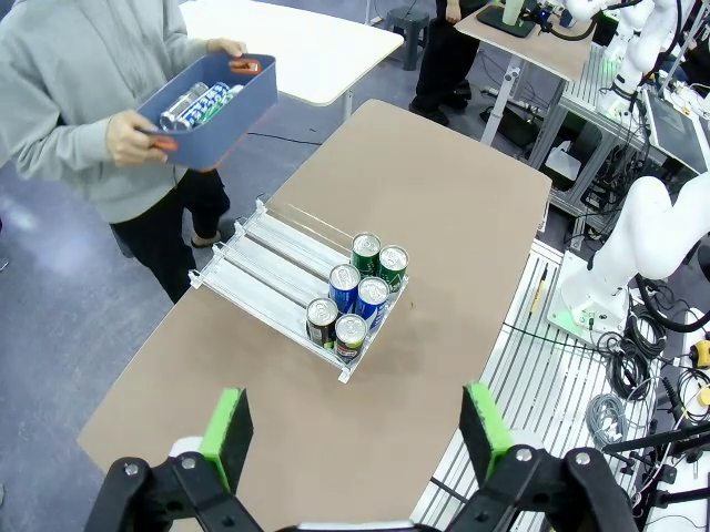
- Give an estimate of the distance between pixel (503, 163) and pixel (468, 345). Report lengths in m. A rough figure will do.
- My estimate is 0.55 meters.
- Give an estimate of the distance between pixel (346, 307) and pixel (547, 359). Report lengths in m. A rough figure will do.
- My estimate is 0.55 meters.
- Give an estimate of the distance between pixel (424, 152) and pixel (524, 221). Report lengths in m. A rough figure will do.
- My estimate is 0.32 meters.
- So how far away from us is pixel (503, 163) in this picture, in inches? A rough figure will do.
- It's about 41 inches away.
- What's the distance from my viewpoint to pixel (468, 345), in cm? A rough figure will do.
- About 76 centimeters from the camera.
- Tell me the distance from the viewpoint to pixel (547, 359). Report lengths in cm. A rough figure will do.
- About 90 centimeters from the camera.
